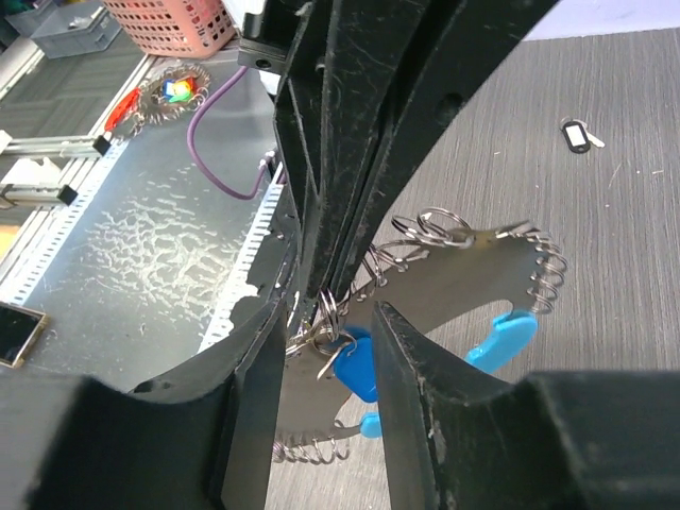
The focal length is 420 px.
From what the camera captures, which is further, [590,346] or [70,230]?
[70,230]

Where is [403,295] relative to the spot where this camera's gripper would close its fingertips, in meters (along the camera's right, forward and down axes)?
(0.030, 0.020, -0.003)

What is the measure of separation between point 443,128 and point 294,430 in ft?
0.524

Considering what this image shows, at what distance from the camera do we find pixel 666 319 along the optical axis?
372 millimetres

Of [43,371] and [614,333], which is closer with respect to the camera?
[614,333]

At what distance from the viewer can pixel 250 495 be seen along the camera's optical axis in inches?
3.36

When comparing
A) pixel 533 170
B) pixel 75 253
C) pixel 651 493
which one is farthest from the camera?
pixel 75 253

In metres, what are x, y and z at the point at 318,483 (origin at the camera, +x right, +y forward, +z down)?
(-0.015, 0.385, 0.208)

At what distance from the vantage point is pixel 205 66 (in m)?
0.822

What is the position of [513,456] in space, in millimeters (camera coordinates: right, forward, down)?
(17, 40, 19)

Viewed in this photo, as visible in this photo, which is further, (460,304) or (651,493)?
(460,304)

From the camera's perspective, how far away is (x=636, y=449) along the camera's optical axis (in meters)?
0.031

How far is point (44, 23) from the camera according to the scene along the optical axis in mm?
3190

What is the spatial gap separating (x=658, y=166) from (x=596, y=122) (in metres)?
0.089

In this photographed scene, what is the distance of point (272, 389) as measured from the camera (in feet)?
0.369

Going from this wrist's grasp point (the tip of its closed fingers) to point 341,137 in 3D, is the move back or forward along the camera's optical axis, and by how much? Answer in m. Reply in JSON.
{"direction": "back", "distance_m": 0.029}

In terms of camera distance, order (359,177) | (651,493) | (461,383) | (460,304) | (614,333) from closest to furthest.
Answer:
(651,493) < (461,383) < (359,177) < (460,304) < (614,333)

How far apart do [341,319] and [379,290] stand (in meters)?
0.019

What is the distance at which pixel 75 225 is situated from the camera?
0.683 m

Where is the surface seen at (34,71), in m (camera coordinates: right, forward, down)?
(-2.324, 3.200, -1.458)

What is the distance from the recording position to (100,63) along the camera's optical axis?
2.926m

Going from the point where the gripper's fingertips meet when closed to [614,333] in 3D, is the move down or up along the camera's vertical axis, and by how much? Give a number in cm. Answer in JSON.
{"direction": "down", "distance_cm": 4.9}

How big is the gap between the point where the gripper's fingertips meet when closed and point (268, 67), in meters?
0.095

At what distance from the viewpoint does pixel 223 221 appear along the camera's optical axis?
0.589 meters

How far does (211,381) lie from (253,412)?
1.5 centimetres

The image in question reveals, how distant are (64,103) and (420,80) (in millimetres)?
3375

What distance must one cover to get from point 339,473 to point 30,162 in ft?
2.769
